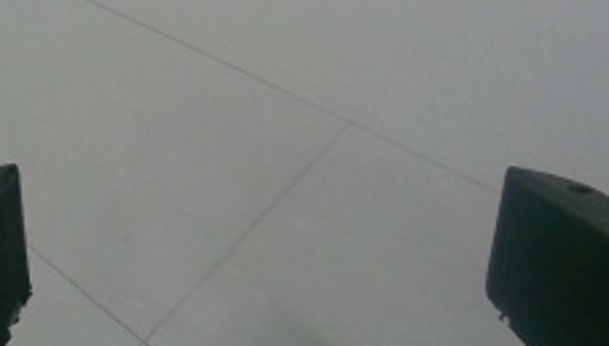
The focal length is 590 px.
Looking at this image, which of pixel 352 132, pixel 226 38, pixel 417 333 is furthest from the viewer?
pixel 226 38

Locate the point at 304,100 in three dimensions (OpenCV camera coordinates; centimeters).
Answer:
(-0.1, -2.4, 19.4)

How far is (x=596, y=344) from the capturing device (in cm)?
8.1

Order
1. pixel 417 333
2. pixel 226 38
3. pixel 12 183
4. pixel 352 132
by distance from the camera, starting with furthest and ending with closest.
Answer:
pixel 226 38 → pixel 352 132 → pixel 417 333 → pixel 12 183

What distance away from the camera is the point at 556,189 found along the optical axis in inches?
3.56

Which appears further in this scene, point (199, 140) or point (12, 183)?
point (199, 140)

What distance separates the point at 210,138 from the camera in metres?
0.181

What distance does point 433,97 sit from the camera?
19.7 cm

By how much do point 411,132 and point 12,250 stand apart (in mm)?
130

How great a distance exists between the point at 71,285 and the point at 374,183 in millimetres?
89

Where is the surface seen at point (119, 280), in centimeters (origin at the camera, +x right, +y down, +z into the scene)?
(-4.8, 2.8, 14.7)

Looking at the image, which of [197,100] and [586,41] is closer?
[197,100]

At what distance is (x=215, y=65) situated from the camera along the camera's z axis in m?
0.204

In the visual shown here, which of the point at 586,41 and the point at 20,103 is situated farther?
the point at 586,41

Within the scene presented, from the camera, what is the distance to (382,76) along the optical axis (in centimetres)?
20.3

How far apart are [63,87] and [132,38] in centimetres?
3.4

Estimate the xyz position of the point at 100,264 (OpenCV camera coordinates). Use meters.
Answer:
(-0.054, 0.024, 0.149)

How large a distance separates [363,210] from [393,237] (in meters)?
0.011

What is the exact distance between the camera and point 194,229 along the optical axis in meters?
0.159

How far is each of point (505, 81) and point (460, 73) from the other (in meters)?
0.014

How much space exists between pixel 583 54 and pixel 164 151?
0.473 ft

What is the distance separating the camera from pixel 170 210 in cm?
16.2

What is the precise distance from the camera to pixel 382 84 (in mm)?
201
